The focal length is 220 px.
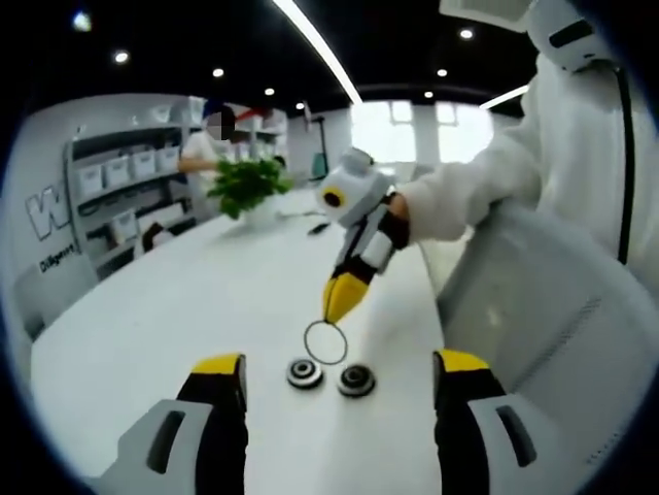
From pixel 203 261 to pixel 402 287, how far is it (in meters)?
0.588

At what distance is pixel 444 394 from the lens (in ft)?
0.244

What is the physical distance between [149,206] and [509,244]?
314.1 centimetres

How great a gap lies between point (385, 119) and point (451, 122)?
1.622 meters

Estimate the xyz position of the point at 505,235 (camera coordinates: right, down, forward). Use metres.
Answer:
(0.247, -0.026, 0.248)

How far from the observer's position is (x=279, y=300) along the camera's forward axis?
1.292 feet

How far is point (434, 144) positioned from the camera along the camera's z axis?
4324mm

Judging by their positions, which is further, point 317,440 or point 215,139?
point 215,139

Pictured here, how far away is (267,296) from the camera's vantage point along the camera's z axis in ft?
1.349

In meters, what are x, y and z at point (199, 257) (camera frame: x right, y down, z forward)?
(-0.465, 0.013, 0.650)

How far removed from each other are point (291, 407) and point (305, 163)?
5400 mm

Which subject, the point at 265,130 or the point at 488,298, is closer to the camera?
the point at 488,298

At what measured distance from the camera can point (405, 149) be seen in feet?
14.885

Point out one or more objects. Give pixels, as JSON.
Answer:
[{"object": "black rubber ring", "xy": [307, 343]}]

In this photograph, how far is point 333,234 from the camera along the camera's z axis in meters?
0.706

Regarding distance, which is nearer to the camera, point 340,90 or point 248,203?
point 248,203

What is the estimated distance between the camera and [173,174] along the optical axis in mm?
2007

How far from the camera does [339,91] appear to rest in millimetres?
4025
